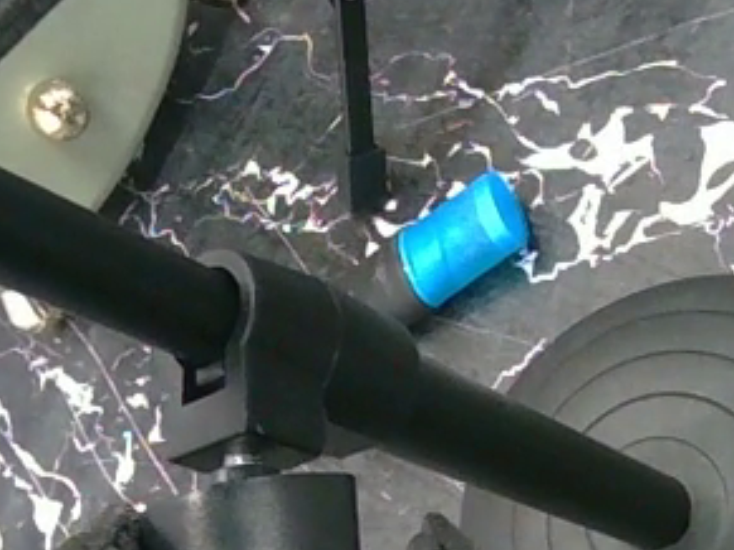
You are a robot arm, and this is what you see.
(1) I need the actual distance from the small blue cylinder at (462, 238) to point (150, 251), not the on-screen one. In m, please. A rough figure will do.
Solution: 0.18
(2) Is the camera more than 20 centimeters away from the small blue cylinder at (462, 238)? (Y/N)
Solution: Y
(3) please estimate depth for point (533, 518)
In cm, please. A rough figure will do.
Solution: 25
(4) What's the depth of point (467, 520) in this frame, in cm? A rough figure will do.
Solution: 27
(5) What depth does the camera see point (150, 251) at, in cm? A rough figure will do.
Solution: 12
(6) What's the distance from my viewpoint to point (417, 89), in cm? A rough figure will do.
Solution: 36
